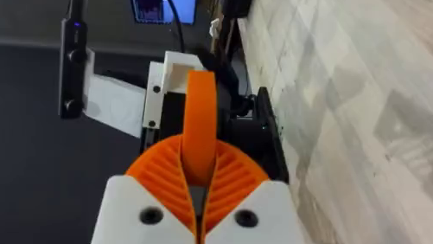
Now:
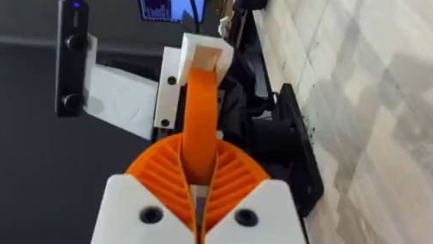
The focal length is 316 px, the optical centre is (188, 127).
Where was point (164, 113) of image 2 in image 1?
[151, 116]
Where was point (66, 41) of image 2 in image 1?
[68, 55]
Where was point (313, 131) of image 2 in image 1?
[282, 130]
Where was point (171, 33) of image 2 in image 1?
[163, 35]
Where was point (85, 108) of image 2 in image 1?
[84, 111]
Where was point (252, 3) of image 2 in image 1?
[235, 13]
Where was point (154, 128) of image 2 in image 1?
[143, 128]
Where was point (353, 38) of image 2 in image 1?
[309, 51]
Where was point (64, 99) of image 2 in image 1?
[66, 104]
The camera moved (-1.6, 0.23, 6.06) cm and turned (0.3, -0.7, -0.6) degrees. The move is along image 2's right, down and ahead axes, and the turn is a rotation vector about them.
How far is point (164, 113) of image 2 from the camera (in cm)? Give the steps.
Same point in image 1: (151, 116)
Lens distortion: small
Corrected for the turn = (151, 116) rotated by (-0.3, 0.7, 0.6) degrees = (155, 117)
Parallax in x = 155 - 164 = -9 px, too small to triangulate
Depth by eye ~ 28.9 cm
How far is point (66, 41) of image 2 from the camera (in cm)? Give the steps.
Same point in image 1: (68, 55)
Lens distortion: small
Corrected for the turn = (68, 55) rotated by (-0.3, 0.7, 0.6) degrees = (73, 56)
Parallax in y = 56 - 41 = 15 px
Pixels from centre = 56 - 127 = -71 px
Depth = (focal length * move down - pixels from centre * move ahead) / parallax = (316 * 0.23 - (-71) * 6.06) / 15 = (72.68 - (-430.26)) / 15 = 502.94 / 15 = 33.5 cm
